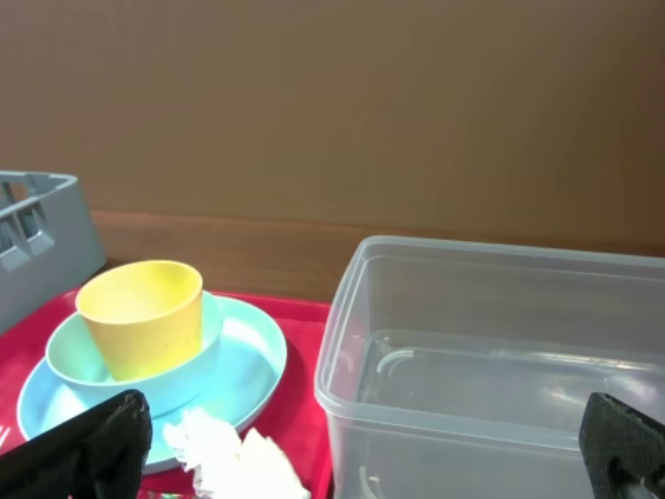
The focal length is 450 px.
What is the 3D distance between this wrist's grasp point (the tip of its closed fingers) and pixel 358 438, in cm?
13.4

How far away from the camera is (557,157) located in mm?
548

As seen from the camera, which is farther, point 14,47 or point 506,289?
point 14,47

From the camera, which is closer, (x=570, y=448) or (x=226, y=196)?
(x=570, y=448)

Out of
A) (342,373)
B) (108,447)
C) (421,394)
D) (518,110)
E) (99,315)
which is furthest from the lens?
(518,110)

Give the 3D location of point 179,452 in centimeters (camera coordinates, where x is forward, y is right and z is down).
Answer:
(26.4, -8.7, 11.6)

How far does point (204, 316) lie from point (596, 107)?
1.630 ft

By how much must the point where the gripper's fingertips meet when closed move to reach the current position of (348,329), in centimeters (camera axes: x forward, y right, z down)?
(18.3, 0.4, 1.4)

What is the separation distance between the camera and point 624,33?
1.555ft

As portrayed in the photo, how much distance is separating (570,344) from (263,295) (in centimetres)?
29.7

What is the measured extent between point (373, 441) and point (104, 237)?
51.6 centimetres

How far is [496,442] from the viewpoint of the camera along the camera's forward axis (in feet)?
0.639

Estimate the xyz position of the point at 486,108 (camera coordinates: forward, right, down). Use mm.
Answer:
(537, 190, -173)

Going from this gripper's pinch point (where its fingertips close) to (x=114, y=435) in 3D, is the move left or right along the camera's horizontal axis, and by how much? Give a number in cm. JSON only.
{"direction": "left", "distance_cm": 4.7}

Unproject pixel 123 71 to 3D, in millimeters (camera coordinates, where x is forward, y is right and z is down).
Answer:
(591, -265, -228)

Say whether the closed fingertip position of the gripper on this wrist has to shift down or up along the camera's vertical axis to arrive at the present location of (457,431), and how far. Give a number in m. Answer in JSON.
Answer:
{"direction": "down", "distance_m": 0.047}

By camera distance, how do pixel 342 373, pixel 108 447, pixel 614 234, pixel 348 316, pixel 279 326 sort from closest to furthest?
pixel 108 447, pixel 342 373, pixel 348 316, pixel 279 326, pixel 614 234

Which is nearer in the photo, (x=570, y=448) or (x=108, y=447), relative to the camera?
(x=108, y=447)

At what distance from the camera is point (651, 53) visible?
47.7 cm

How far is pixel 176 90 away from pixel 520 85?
1.409 ft

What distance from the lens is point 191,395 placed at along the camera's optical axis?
32.2 cm

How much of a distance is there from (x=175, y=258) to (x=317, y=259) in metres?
0.171

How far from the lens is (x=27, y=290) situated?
17.03 inches

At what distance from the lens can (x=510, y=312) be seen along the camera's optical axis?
36.5 centimetres

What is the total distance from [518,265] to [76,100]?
1.960 ft

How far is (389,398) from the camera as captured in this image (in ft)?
1.112

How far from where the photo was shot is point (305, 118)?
580 millimetres
